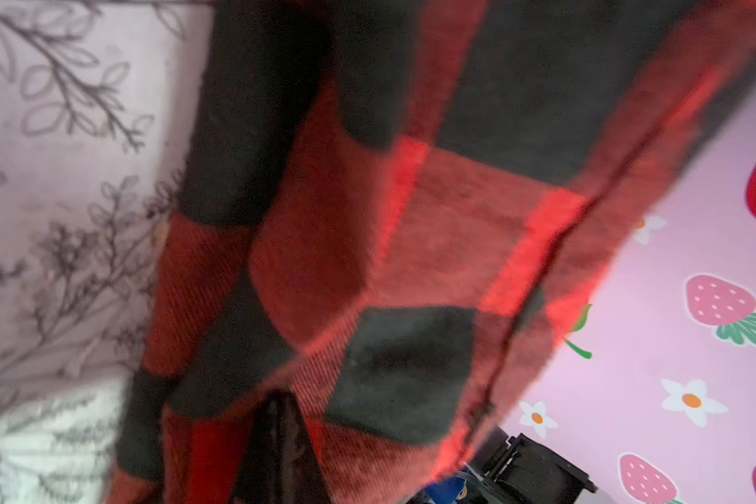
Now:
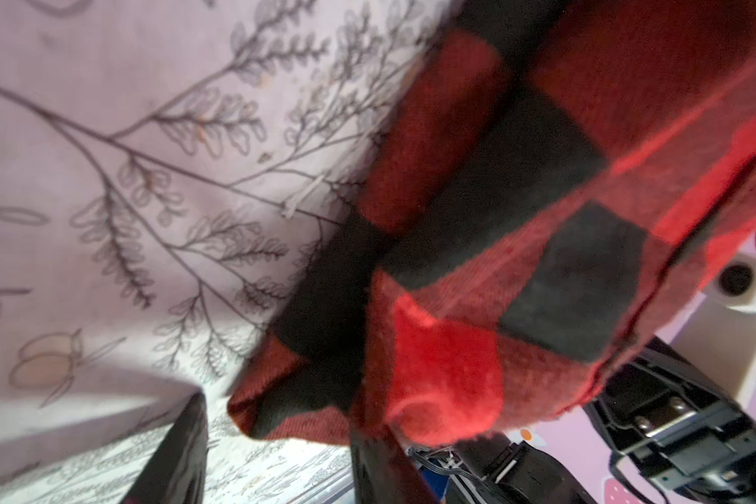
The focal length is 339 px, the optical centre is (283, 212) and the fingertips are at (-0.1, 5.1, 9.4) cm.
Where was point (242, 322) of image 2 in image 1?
[77, 457]
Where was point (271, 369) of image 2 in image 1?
[124, 494]
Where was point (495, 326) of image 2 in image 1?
[323, 416]
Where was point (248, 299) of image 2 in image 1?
[70, 441]
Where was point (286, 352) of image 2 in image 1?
[128, 477]
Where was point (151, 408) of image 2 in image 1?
out of view
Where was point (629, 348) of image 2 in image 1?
[488, 418]
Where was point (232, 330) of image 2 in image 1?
[68, 465]
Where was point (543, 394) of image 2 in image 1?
[377, 482]
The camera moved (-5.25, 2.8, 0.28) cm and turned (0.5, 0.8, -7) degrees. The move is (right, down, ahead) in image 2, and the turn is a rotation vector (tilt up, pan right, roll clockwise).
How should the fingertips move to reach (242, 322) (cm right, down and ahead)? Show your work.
In image 1: (77, 457)
Lens distortion: small
Without the rotation = (77, 457) rotated by (-0.5, -0.8, 7) degrees = (40, 436)
Disparity in x = 40 - 242 = -202 px
Pixels from centre = 40 - 283 = -243 px
Depth = (focal length * move right - pixels from centre * move ahead) / disparity = (339 * (-5.25) - (-243) * 0.28) / (-202) = (-1779.75 - (-68.04)) / (-202) = -1711.71 / (-202) = 8.5 cm
Right of the camera ≈ -1.0 cm
Down from the camera ≈ 2.6 cm
Offset = (right, down, depth) - fingertips = (-1.0, 2.6, 8.5) - (-0.1, 5.1, 9.4) = (-0.9, -2.5, -0.9) cm
If I closed now, would that point be between the fingertips? no
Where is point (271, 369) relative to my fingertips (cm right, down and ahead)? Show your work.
In image 1: (124, 494)
Lens distortion: small
Without the rotation = (124, 494) rotated by (-0.5, -0.8, 7) degrees = (83, 479)
Disparity in x = 83 - 271 = -188 px
Pixels from centre = 83 - 283 = -200 px
Depth = (focal length * move right - pixels from centre * move ahead) / disparity = (339 * (-5.25) - (-200) * 0.28) / (-188) = (-1779.75 - (-56)) / (-188) = -1723.75 / (-188) = 9.2 cm
Right of the camera ≈ -0.3 cm
Down from the camera ≈ 4.0 cm
Offset = (right, down, depth) - fingertips = (-0.3, 4.0, 9.2) - (-0.1, 5.1, 9.4) = (-0.2, -1.1, -0.2) cm
If I closed now, would that point be between the fingertips? maybe
